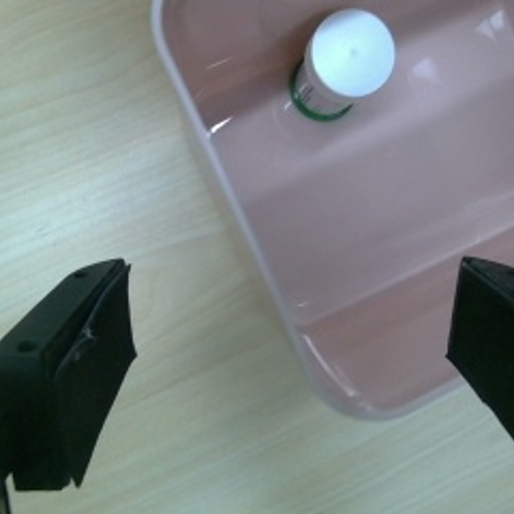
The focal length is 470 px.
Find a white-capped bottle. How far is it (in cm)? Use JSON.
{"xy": [343, 58], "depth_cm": 21.3}
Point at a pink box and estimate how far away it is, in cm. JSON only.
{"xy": [390, 234], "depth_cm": 27.5}
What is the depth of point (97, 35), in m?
0.255
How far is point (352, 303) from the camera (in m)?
0.275
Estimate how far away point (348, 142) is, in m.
0.270
